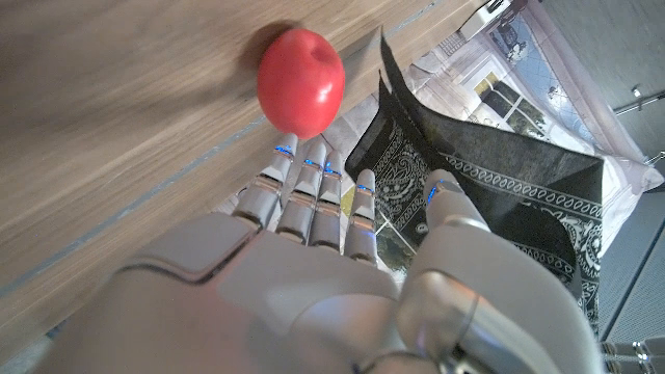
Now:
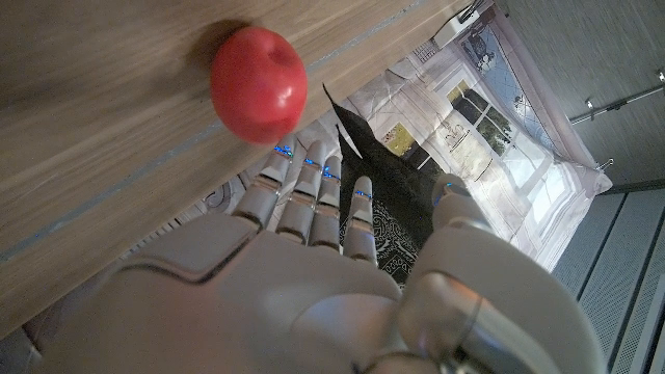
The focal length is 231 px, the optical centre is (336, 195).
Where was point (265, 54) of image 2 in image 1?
[308, 53]
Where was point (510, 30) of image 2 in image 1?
[544, 17]
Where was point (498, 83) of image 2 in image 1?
[530, 74]
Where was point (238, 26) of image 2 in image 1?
[283, 28]
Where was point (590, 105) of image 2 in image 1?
[638, 94]
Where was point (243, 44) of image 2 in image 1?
[288, 44]
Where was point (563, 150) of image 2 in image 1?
[605, 143]
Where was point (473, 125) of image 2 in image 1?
[503, 118]
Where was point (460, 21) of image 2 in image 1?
[489, 10]
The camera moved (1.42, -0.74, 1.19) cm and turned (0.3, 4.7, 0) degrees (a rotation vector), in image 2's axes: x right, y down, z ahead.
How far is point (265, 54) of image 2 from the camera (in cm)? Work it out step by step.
In image 1: (308, 53)
Lens distortion: small, but non-square pixels can throw off triangulation
Depth ~ 16.2 cm
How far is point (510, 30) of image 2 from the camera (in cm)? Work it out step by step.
In image 1: (544, 17)
Lens distortion: small, but non-square pixels can throw off triangulation
Depth ~ 87.6 cm
